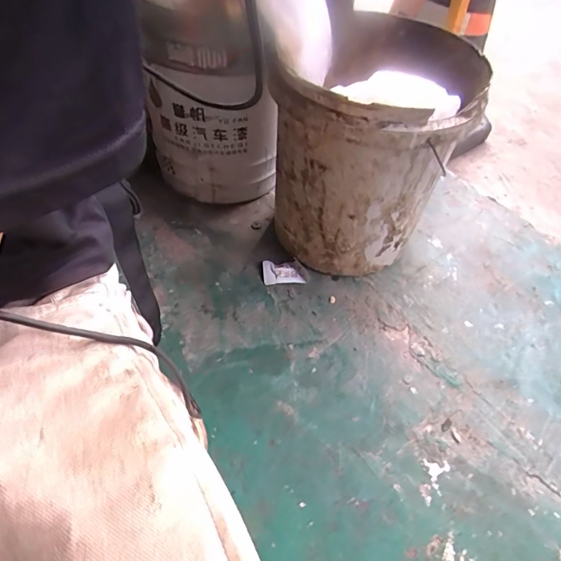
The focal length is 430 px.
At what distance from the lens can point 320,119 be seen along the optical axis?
51.3 centimetres

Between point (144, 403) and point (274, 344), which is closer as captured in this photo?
point (144, 403)

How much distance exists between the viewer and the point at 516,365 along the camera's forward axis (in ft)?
2.116

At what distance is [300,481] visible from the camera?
0.519 m

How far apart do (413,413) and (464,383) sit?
0.297 ft

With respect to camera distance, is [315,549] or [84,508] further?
[315,549]

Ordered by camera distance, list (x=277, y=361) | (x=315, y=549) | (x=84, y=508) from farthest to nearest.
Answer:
(x=277, y=361), (x=315, y=549), (x=84, y=508)

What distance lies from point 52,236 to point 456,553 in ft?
1.688

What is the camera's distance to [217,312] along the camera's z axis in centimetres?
67.9

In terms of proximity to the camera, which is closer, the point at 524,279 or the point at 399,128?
the point at 399,128

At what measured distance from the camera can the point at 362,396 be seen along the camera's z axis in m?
0.601

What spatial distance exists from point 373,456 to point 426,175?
376 millimetres

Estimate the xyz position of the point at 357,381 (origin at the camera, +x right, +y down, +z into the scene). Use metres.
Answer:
(0.109, 0.143, 0.615)

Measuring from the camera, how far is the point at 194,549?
22.4cm

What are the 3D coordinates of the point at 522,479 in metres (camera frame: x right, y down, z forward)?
(0.297, 0.244, 0.535)

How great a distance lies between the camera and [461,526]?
0.499 metres

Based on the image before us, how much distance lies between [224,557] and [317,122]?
0.447 m

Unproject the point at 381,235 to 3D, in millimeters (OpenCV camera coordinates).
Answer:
(153, -68, 658)

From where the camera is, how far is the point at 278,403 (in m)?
0.588

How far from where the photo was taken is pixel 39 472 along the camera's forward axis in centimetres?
21.5

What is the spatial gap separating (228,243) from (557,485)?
58.8 centimetres

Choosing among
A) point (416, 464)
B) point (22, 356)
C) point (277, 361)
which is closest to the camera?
point (22, 356)

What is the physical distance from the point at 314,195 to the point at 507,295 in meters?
0.381
